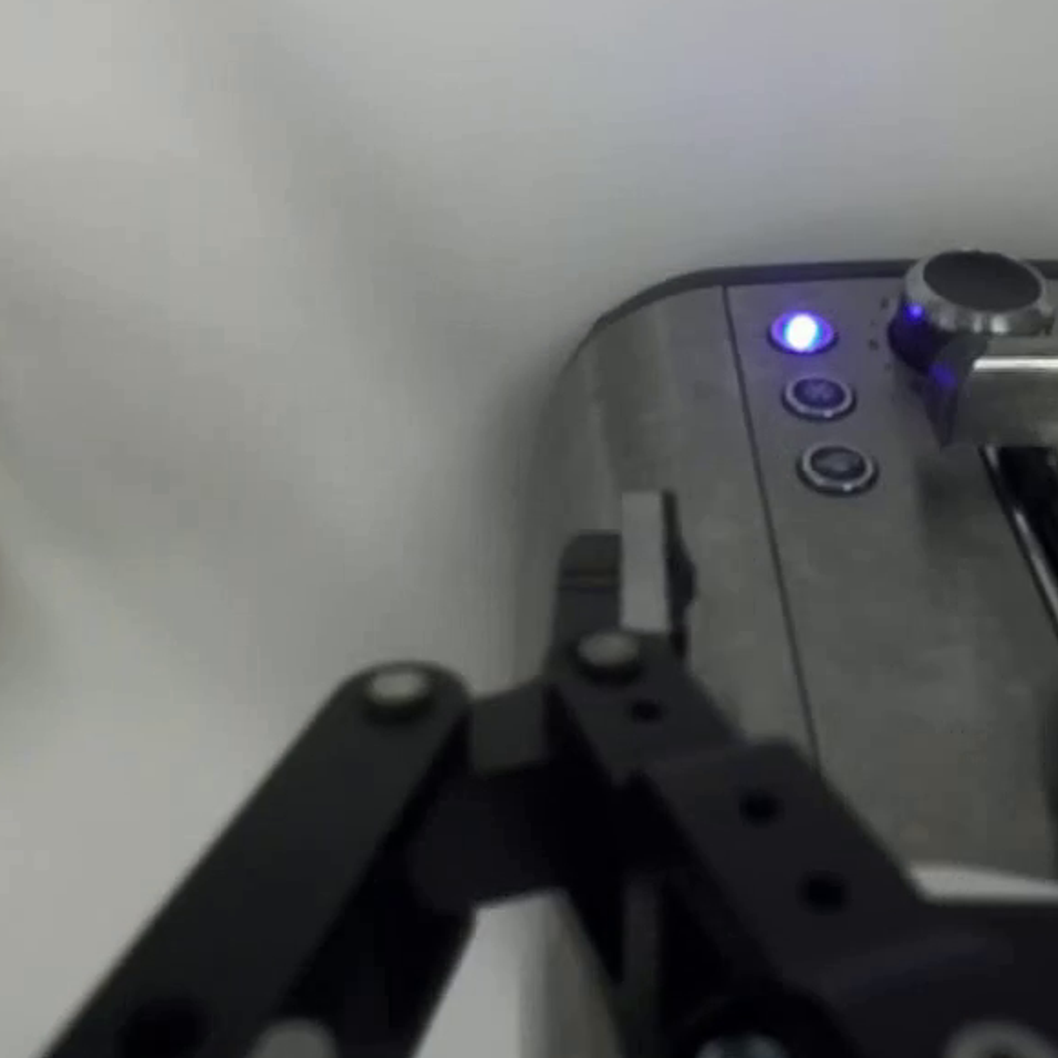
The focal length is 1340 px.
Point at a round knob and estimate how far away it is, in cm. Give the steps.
Location: (973, 292)
Edges: (891, 323), (1041, 278)
Span in pixels = √((1041 - 891)² + (323 - 278)²) = 157 px
Actual span ≈ 2.7 cm
Depth = focal length × actual span / span in pixels = 1340 × 2.7 / 157 = 23.0 cm
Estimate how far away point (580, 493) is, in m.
0.23
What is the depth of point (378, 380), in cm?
28.4
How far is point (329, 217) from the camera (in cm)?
26.4
